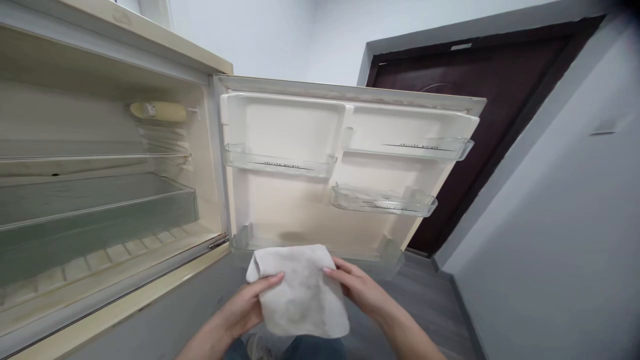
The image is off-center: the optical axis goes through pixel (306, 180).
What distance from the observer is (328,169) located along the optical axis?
29.3 cm

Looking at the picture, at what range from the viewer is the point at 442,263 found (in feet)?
4.31

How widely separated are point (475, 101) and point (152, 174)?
1.00 metres

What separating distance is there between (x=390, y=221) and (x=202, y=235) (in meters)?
0.57

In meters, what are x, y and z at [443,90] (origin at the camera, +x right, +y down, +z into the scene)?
(0.906, -0.791, 1.026)

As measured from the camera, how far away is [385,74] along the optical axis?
1.13m

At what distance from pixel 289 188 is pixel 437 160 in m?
0.32

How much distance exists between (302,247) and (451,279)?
5.817 feet

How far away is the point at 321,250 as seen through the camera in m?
0.28

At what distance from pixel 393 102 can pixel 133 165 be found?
91.3 cm

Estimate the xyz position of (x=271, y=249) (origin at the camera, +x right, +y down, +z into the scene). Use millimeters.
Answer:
(-63, 163, 276)

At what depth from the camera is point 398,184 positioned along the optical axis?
37.2 centimetres

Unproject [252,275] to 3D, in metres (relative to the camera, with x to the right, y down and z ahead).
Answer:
(-0.089, 0.205, 0.252)

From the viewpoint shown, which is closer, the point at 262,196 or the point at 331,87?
the point at 331,87

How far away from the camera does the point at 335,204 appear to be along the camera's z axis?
1.012 ft

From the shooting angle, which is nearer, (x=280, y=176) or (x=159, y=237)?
(x=280, y=176)

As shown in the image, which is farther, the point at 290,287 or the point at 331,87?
the point at 331,87

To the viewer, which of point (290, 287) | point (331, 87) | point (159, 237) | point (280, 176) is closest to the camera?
point (290, 287)

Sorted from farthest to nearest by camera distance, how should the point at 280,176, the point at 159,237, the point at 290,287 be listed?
the point at 159,237 → the point at 280,176 → the point at 290,287

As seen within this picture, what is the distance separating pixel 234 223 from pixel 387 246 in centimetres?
40.6

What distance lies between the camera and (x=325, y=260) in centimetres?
27.0

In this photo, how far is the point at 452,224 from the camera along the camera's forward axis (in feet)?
4.34

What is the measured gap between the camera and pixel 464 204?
1222mm
